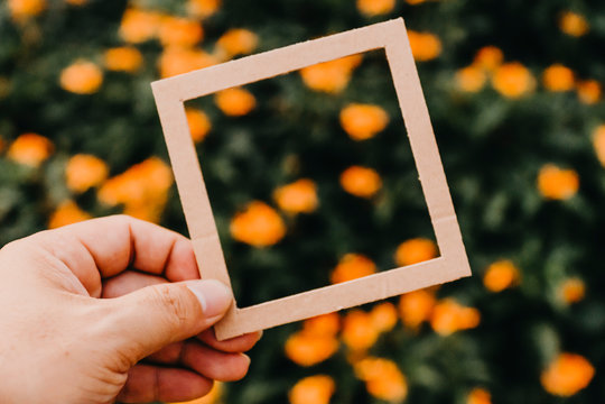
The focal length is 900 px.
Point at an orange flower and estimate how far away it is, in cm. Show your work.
Pixel: (331, 74)
Edges: (304, 82), (362, 58)
Size in pixels = sqrt((362 - 304)**2 + (82 - 58)**2) = 63 px
Physical size ~ 5.1 cm
Distance from the camera = focal length * physical size / size in pixels = 900 * 5.1 / 63 = 72.9 cm
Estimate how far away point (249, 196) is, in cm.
71.1
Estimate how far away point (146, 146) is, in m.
0.746
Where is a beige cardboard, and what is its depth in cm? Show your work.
Pixel: (420, 150)
Edges: (198, 70), (429, 285)
Size in pixels = sqrt((429 - 198)**2 + (285 - 70)**2) = 316 px
Physical size ~ 16.5 cm
Distance from the camera = focal length * physical size / size in pixels = 900 * 16.5 / 316 = 47.0 cm
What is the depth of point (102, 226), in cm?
52.7
